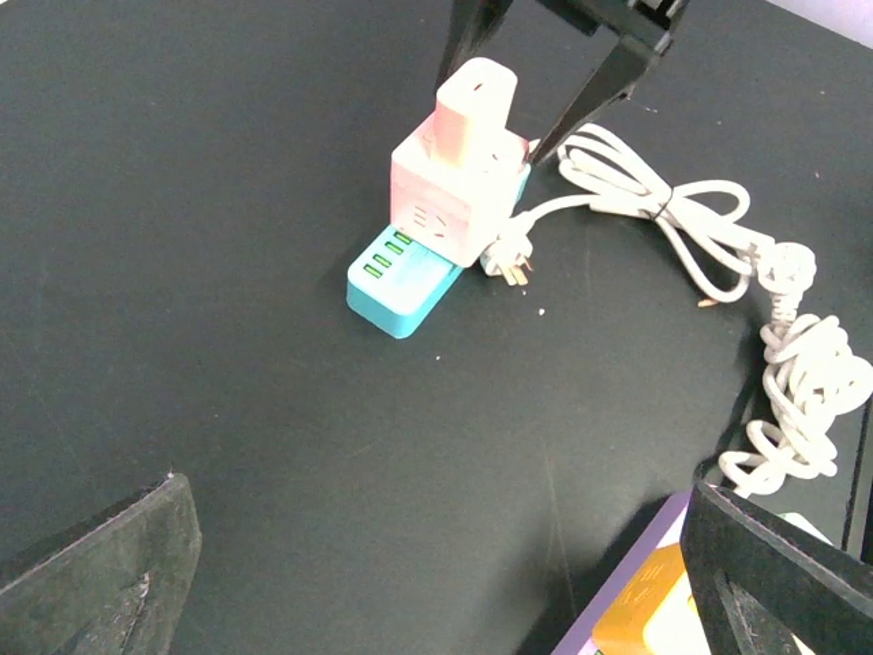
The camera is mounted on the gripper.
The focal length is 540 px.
Express the location of the teal power strip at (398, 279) relative to the camera as a 3D vector in centimetres, with the axes being x right, y down, z forward.
(-2.3, -3.1, 31.5)

How far is the pink adapter from the closed-fingertip point along each camera axis (x right, y down, z forward)? Report x, y, z in centimetres, measured from the fingertips.
(1.0, -11.6, 18.0)

